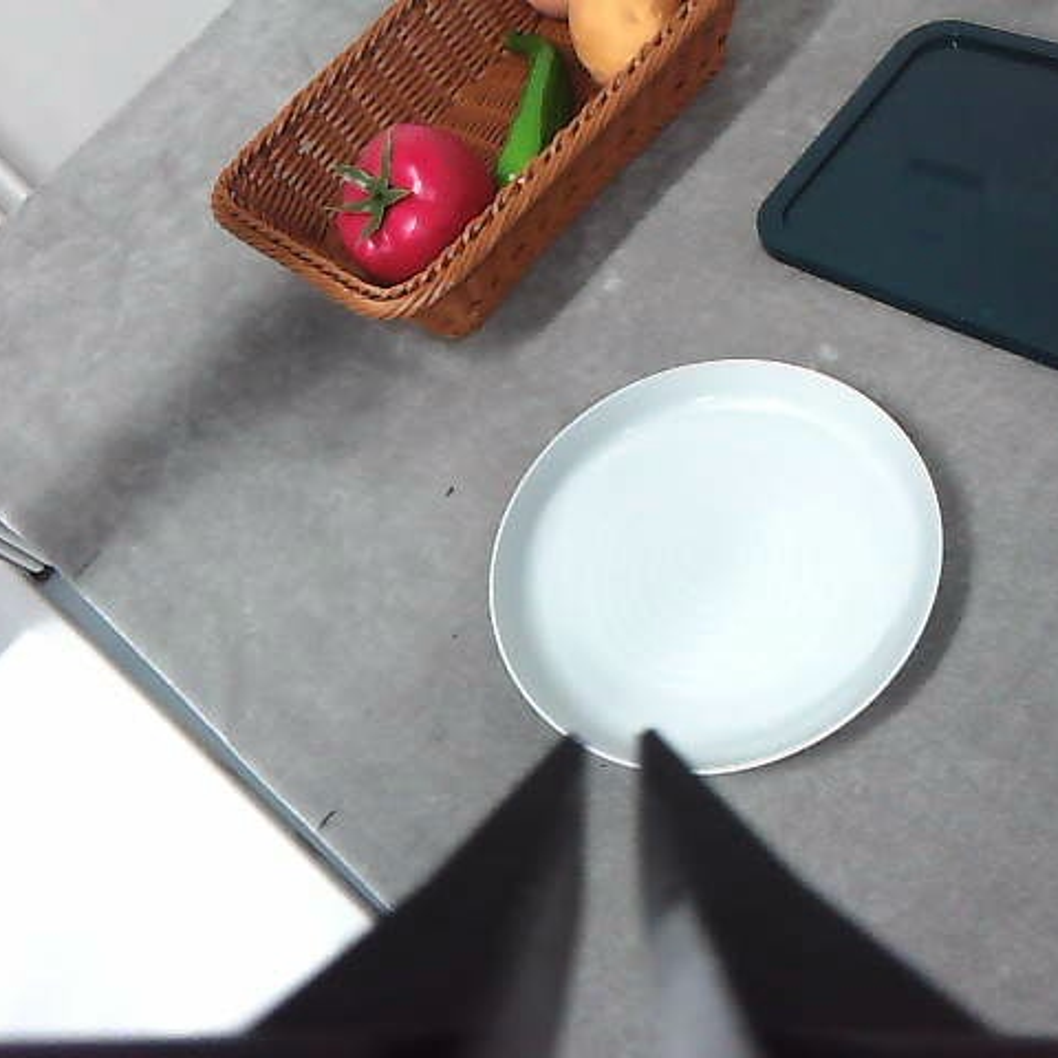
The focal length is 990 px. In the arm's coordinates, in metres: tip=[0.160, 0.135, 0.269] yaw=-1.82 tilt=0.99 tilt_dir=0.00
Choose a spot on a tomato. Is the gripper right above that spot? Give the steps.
Tomato: pixel (411, 199)
Going straight down, the gripper lands at: (873, 1020)
Gap right in the picture: about -0.162 m
Gap up in the picture: about 0.354 m
Picture right, in the arm's axes = (cos(yaw), sin(yaw)) = (cos(-1.82), sin(-1.82)) = (-0.247, -0.969)
Picture up, in the arm's axes = (-sin(yaw), cos(yaw)) = (0.969, -0.247)
Move = gap right * picture right + gap up * picture up = -0.162 * (-0.247, -0.969) + 0.354 * (0.969, -0.247) = (0.383, 0.070) m
New position = tip + move = (0.160, 0.135) + (0.383, 0.070) = (0.543, 0.205) m
Distance to move = sqrt(0.383^2 + 0.070^2) = 0.389 m
Lined up (within 0.02 m)? 0.389 >= 0.02, so no
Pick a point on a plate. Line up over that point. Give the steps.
Plate: pixel (717, 563)
Going straight down, the gripper lands at: (873, 1020)
Gap right in the picture: about -0.039 m
Gap up in the picture: about 0.168 m
Picture right, in the arm's axes = (cos(yaw), sin(yaw)) = (cos(-1.82), sin(-1.82)) = (-0.247, -0.969)
Picture up, in the arm's axes = (-sin(yaw), cos(yaw)) = (0.969, -0.247)
Move = gap right * picture right + gap up * picture up = -0.039 * (-0.247, -0.969) + 0.168 * (0.969, -0.247) = (0.172, -0.004) m
New position = tip + move = (0.160, 0.135) + (0.172, -0.004) = (0.332, 0.131) m
Distance to move = sqrt(0.172^2 + (-0.004)^2) = 0.172 m
Lined up to begin with (within 0.02 m)? 0.172 >= 0.02, so no
